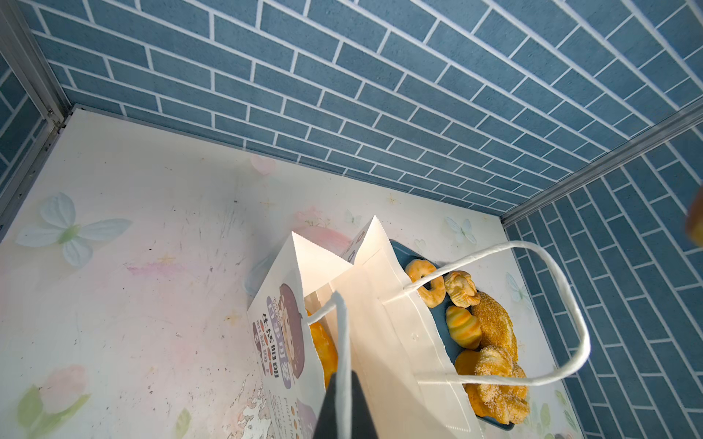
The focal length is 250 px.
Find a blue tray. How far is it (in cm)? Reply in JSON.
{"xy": [406, 255], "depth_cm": 60.1}
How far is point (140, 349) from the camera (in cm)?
32.5
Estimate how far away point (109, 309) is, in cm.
32.9
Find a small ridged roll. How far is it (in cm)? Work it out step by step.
Location: (465, 326)
Endpoints: (449, 330), (479, 323)
Size in the image = √((479 − 449)² + (330 − 323)²) = 31 px
True size ≈ 6.5 cm
Depth = focal length × true size / size in the image = 250 × 6.5 / 31 = 52.4 cm
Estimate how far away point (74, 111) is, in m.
0.42
